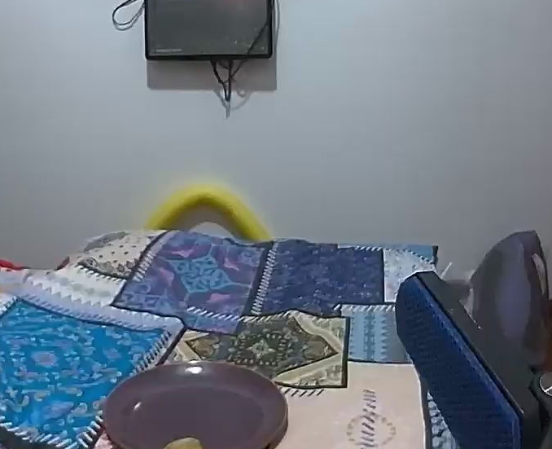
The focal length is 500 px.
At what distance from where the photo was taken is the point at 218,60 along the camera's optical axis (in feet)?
4.869

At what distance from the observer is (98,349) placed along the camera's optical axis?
0.635 m

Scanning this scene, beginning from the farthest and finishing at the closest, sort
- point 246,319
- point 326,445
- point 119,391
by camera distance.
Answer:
point 246,319, point 119,391, point 326,445

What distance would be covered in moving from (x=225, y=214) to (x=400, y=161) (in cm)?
59.6

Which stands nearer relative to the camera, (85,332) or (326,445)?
(326,445)

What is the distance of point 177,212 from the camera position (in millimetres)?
1623

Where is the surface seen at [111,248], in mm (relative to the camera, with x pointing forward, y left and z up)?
(846, 284, -46)

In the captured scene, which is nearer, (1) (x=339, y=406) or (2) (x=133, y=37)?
(1) (x=339, y=406)

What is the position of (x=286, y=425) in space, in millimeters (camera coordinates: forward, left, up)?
(516, -19, -218)

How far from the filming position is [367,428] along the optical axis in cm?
51.3

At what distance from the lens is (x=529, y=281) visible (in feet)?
4.876

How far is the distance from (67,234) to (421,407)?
4.823 feet

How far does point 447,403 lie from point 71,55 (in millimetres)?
1671

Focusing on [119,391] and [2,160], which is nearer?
[119,391]

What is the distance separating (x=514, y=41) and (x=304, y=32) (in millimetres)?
733

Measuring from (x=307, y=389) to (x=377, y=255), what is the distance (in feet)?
1.135

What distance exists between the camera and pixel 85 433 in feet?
1.529

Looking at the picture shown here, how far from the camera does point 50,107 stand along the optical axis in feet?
5.075

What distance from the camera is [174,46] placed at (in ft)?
4.657

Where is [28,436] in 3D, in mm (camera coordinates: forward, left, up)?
(460, 249, -239)

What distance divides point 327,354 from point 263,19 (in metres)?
1.071

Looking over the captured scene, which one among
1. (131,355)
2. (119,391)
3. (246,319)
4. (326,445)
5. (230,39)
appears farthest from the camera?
(230,39)

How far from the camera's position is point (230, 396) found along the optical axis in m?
0.556
